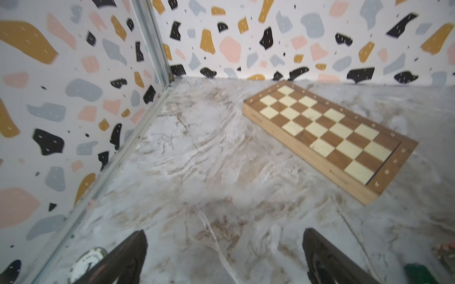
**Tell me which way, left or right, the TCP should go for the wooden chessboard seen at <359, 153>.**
Right, judging by the image.

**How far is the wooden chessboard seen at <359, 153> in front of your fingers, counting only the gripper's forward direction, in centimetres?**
Around 12.8 cm to go.

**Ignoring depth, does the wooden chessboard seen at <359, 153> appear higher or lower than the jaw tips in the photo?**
In the photo, the wooden chessboard seen at <359, 153> appears higher than the jaw tips.

